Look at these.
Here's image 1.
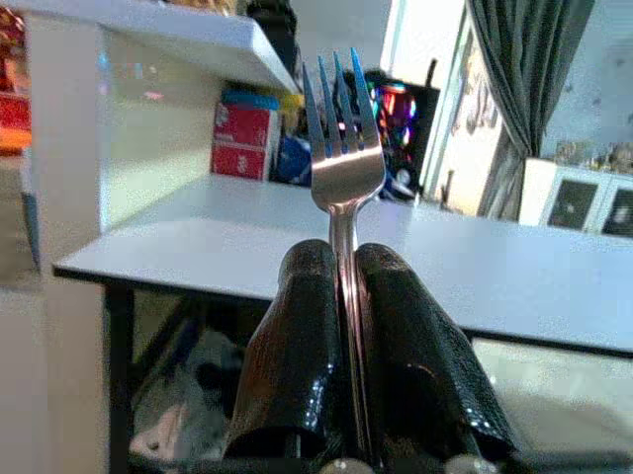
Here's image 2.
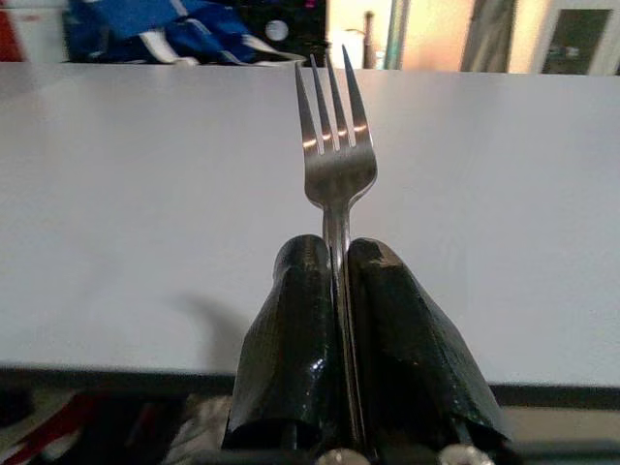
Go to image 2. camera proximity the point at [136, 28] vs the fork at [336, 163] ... fork at [336, 163]
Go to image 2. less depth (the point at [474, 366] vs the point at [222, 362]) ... point at [474, 366]
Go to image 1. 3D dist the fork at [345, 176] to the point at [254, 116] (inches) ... 41.9
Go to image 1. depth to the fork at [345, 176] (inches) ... 4.7
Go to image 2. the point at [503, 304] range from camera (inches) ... 6.7
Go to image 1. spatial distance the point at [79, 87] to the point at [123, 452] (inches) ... 20.9
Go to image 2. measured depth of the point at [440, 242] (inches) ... 8.3
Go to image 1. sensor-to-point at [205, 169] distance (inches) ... 43.6
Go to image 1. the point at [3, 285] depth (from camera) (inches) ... 23.3
